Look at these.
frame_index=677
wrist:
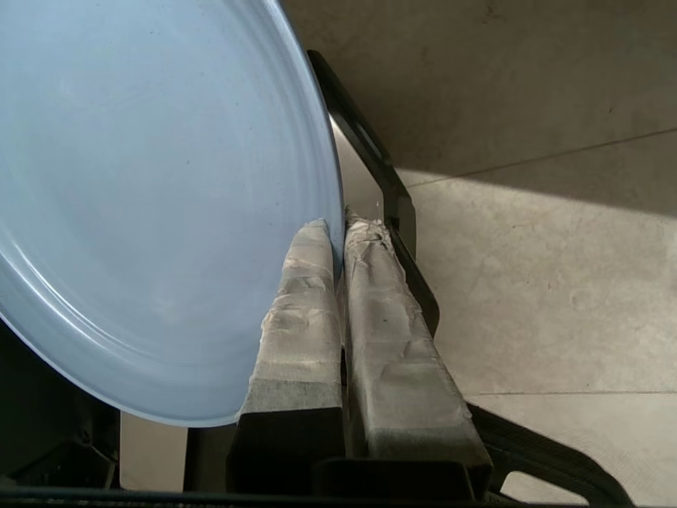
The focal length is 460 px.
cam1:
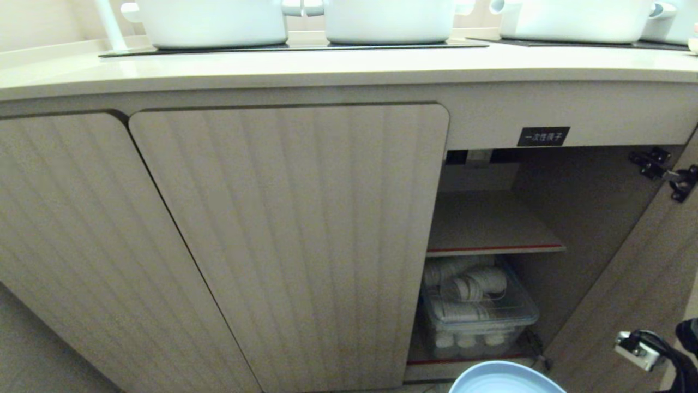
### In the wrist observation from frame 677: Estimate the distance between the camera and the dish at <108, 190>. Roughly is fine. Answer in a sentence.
From where the picture was taken, the dish at <108, 190> is about 18 centimeters away.

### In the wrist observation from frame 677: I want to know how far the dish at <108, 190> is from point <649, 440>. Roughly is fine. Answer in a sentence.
Going straight from the dish at <108, 190> to point <649, 440> covers 77 centimeters.

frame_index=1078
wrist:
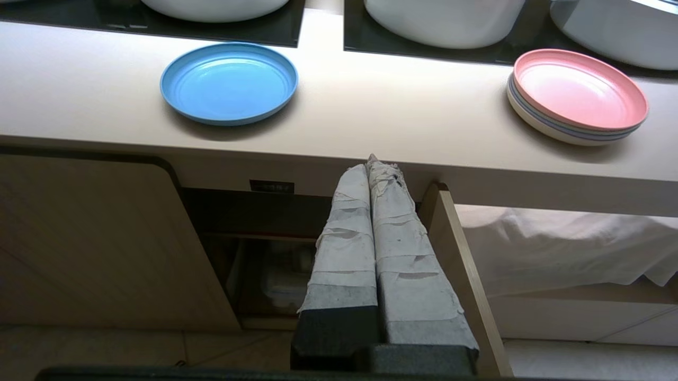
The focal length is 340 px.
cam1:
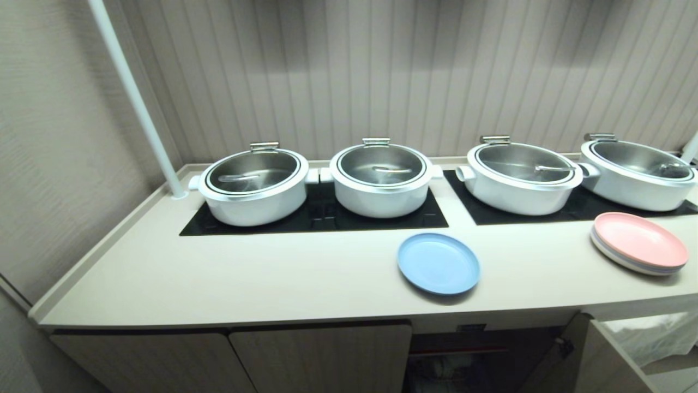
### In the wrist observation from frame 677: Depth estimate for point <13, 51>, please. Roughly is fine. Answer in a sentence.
Along the camera's viewing axis, point <13, 51> is 16 centimeters out.

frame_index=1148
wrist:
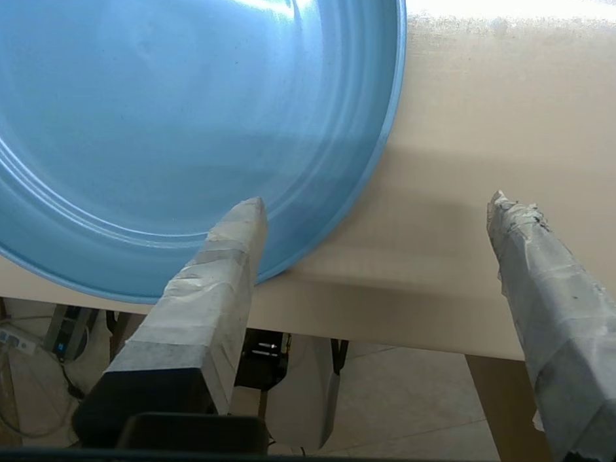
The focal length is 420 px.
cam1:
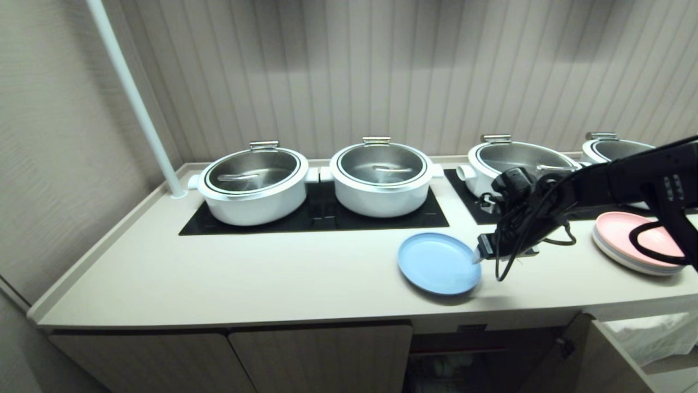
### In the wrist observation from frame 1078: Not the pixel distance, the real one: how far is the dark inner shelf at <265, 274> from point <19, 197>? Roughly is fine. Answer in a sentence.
Point <19, 197> lies at a distance from the dark inner shelf at <265, 274> of about 59 centimeters.

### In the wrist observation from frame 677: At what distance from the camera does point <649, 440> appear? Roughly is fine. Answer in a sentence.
Point <649, 440> is at a depth of 66 centimeters.

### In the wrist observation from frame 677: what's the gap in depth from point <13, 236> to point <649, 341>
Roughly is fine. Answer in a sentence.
The extra depth of point <649, 341> over point <13, 236> is 42 centimeters.

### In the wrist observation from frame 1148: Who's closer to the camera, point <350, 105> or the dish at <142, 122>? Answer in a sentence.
Looking at point <350, 105> and the dish at <142, 122>, the camera sits closer to point <350, 105>.

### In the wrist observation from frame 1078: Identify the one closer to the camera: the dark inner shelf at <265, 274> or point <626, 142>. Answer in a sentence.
For the dark inner shelf at <265, 274> versus point <626, 142>, closer to the camera is point <626, 142>.

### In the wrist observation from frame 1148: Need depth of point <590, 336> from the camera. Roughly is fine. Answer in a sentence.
The estimated depth of point <590, 336> from the camera is 7 centimeters.

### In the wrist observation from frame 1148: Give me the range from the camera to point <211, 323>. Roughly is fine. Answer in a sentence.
Seen from the camera, point <211, 323> lies at a depth of 8 centimeters.

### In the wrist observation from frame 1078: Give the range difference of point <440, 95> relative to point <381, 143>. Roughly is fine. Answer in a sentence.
How much farther point <440, 95> is than point <381, 143> from the camera: 8 centimeters.

